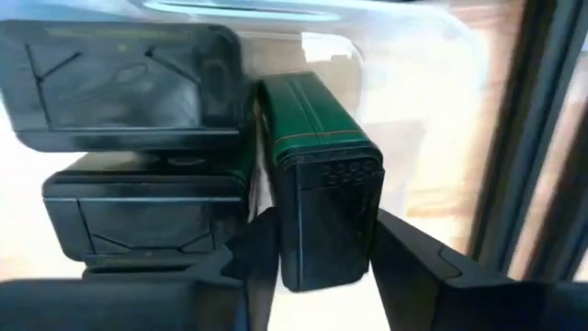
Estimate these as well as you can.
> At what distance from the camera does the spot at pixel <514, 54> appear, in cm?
approximately 16.0 cm
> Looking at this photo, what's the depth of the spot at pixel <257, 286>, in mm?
approximately 67 mm
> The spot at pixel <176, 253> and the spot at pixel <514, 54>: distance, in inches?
approximately 7.5 in
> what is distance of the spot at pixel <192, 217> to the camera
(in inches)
approximately 3.4 in
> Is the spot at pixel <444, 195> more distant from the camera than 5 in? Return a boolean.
true
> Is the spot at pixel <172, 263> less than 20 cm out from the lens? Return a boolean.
true
